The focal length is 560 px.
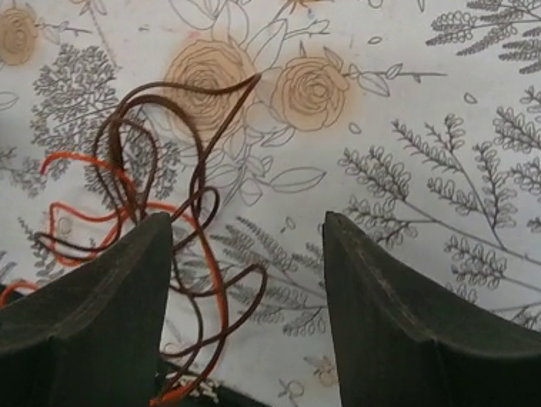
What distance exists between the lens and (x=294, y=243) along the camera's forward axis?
201 millimetres

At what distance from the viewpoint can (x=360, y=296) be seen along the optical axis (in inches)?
3.91

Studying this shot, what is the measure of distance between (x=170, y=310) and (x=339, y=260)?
0.12m

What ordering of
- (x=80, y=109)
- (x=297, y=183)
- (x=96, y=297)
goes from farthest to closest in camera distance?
(x=80, y=109) > (x=297, y=183) > (x=96, y=297)

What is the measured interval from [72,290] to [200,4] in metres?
0.15

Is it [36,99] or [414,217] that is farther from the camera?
[36,99]

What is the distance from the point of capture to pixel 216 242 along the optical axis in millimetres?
214

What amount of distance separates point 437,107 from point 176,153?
0.10m

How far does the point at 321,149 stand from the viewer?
19.4 centimetres

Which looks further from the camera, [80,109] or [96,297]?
[80,109]

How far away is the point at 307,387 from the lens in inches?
8.04

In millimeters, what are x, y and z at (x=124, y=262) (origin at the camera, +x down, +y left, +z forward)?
(11, 27, 106)

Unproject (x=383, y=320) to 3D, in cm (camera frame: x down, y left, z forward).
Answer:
(1.7, -1.6, 8.3)

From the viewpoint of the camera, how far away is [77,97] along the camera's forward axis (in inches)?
9.26

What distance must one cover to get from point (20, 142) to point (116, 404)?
0.19m

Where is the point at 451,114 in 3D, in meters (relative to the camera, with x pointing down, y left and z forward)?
(-0.028, -0.057, 0.176)

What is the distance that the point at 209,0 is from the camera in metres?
0.21

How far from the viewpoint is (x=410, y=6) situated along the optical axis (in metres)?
0.18

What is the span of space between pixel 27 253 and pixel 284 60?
0.15 m

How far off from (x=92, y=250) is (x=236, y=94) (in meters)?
0.09

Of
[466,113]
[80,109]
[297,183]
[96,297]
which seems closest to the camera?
[96,297]

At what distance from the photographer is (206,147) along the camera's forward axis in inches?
8.34

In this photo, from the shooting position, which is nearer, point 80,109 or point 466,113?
point 466,113
